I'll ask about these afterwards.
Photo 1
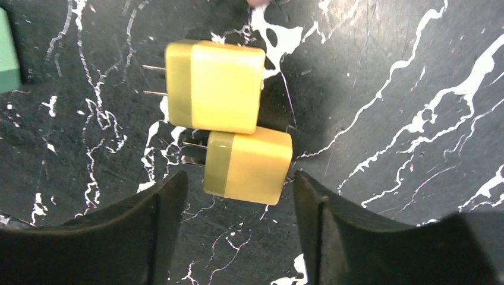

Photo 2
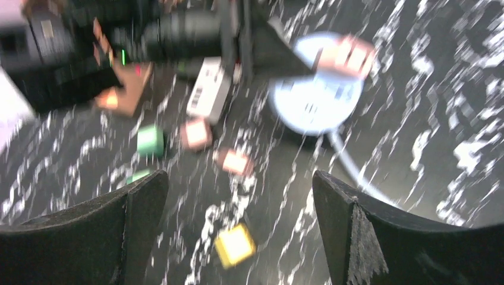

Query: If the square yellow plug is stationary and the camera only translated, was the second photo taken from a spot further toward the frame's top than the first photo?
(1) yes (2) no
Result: 1
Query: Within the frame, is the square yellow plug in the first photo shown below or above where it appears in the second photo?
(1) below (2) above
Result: 2
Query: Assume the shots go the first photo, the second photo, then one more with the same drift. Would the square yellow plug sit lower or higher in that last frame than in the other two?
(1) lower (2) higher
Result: 1
